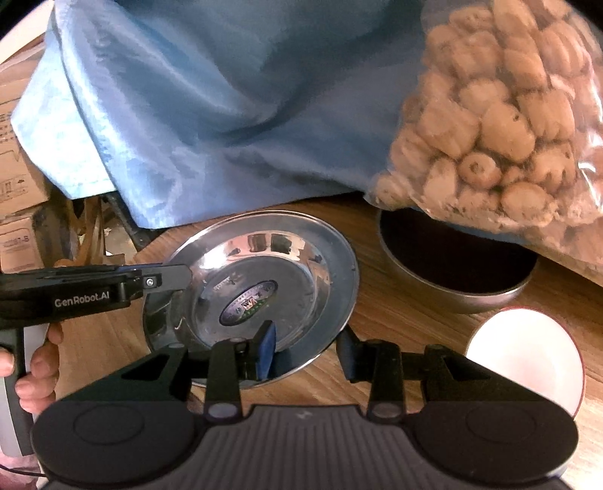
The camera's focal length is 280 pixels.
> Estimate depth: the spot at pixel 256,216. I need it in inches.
Around 8.0 in.
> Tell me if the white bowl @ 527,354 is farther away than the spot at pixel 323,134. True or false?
false
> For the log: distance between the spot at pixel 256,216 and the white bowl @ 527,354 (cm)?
About 20.6 cm.
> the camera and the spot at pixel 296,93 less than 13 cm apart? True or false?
false
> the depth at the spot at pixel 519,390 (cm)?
5.3 cm or so.
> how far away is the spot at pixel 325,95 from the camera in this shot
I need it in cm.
The camera is 24.2 cm from the spot at pixel 325,95.
